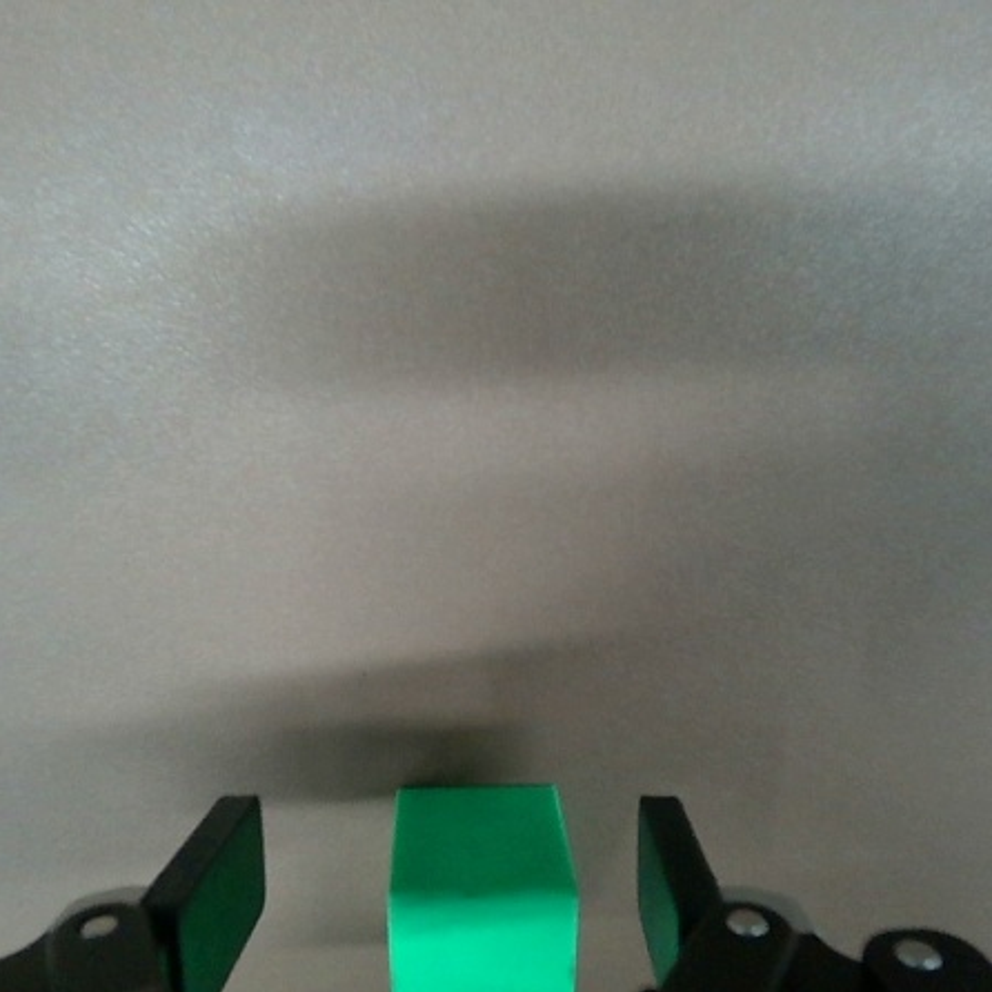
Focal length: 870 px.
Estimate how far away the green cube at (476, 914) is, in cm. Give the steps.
Actual span ≈ 3.3 cm
Edge pixels: (387, 918), (578, 911)
Span in pixels = √((578 − 387)² + (918 − 911)²) = 191 px
Distance from the camera = focal length × actual span ÷ span in pixels = 870 × 3.3 ÷ 191 = 15.0 cm
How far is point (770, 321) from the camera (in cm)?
15.8
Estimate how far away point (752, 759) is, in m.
0.18
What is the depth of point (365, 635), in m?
0.17
